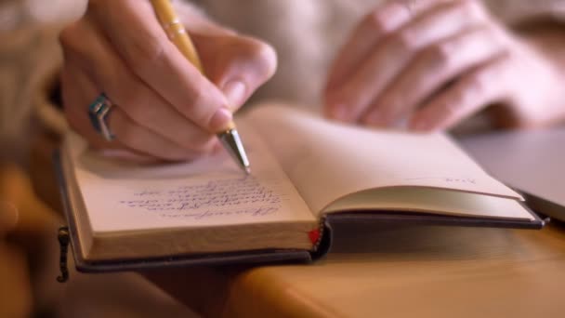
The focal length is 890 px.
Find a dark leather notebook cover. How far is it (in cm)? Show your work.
Location: (273, 256)
Opposite edges: (72, 248), (541, 222)
Size in the image = √((541 - 72)² + (248 - 222)²) = 470 px
Real size ≈ 18.6 cm
Depth = focal length · real size / size in the image = 890 · 18.6 / 470 = 35.2 cm
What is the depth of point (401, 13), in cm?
52.7
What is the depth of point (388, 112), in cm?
50.7
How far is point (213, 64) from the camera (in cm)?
42.7
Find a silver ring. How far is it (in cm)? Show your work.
Location: (101, 115)
Opposite edges: (98, 96), (106, 139)
Size in the image = √((106 - 98)² + (139 - 96)²) = 44 px
Real size ≈ 2.1 cm
Depth = focal length · real size / size in the image = 890 · 2.1 / 44 = 42.5 cm
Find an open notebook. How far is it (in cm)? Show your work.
Location: (275, 193)
Opposite edges: (67, 208), (517, 193)
Size in the image = √((517 - 67)² + (208 - 193)²) = 450 px
Real size ≈ 18.9 cm
Depth = focal length · real size / size in the image = 890 · 18.9 / 450 = 37.4 cm
